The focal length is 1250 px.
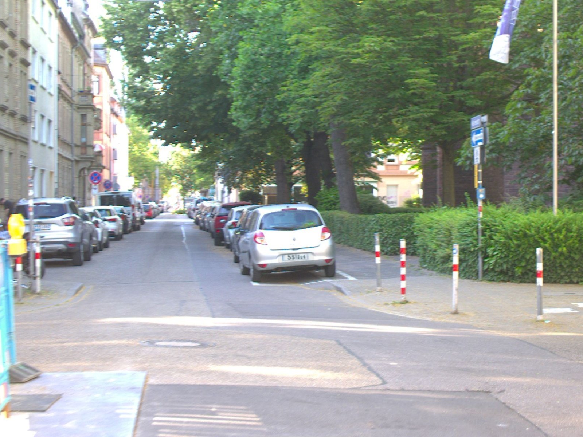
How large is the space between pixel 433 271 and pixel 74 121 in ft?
171

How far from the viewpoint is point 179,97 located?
54491 millimetres

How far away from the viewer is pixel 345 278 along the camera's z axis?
23838mm

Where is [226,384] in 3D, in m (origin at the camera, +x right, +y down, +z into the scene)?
(-0.51, 1.29, 9.77)

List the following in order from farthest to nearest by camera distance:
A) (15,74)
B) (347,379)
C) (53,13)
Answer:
(53,13)
(15,74)
(347,379)

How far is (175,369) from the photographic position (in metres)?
10.6

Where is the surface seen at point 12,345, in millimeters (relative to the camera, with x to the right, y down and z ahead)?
(-1788, 805, 8002)

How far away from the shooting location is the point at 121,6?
62.7 m

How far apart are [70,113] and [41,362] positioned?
6089cm

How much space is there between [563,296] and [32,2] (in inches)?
1533

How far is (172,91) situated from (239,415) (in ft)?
186

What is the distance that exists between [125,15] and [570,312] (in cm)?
4692

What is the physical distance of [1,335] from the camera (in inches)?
306

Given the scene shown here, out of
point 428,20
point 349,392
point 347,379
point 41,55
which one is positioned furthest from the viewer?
point 41,55

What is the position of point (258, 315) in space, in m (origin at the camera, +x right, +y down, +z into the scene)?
(-0.43, 1.28, 16.47)

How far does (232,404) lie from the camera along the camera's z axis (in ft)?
29.3

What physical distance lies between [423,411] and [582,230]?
12.9 metres

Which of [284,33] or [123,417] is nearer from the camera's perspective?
[123,417]

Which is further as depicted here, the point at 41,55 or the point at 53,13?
the point at 53,13

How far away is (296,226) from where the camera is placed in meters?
24.3

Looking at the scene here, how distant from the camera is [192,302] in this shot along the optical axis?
1822 centimetres

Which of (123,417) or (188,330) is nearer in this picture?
(123,417)

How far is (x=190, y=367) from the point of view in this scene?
420 inches
